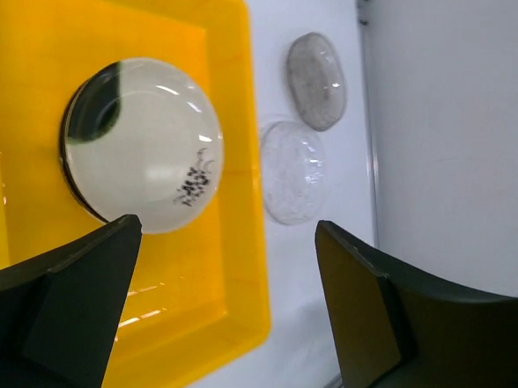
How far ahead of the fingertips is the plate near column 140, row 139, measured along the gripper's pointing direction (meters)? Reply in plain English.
Depth-wise, along the approach, the plate near column 140, row 139 lies in front of the fingers by 0.141 meters.
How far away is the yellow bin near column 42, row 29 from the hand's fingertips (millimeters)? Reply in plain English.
The yellow bin near column 42, row 29 is located 253 millimeters from the end effector's fingertips.
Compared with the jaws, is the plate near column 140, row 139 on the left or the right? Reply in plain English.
Horizontally, the plate near column 140, row 139 is offset from the gripper to the left.
